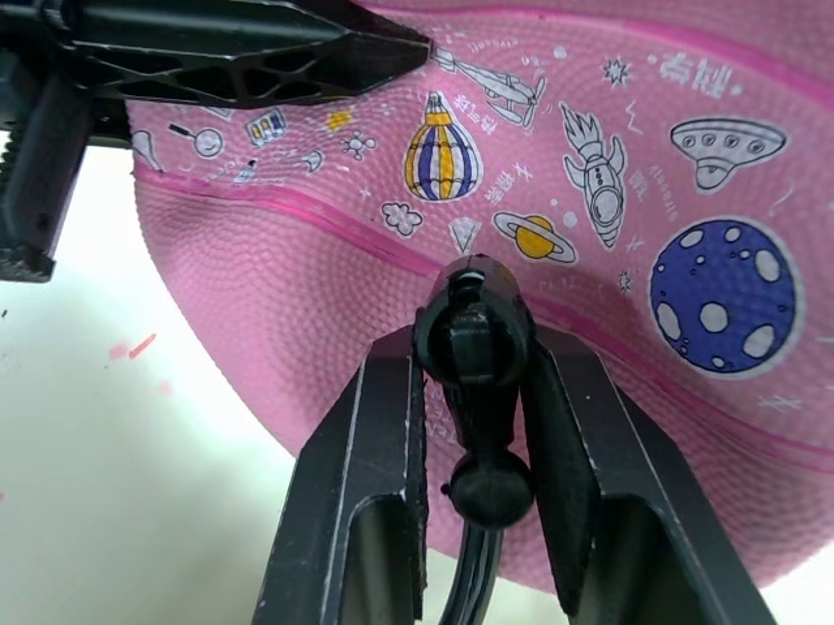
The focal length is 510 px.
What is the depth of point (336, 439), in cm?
6.7
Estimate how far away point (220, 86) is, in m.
0.11
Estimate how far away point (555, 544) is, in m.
0.07
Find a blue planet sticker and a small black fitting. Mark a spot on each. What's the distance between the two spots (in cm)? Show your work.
Blue planet sticker: pixel (725, 292), depth ≈ 8.6 cm
Small black fitting: pixel (473, 340), depth ≈ 8.2 cm
Difference across the image ≈ 4.4 cm
Depth difference = 8.6 - 8.2 = 0.4 cm
Total distance = √(difference across the image² + depth difference²) = √(4.4² + 0.4²) = 4.4 cm
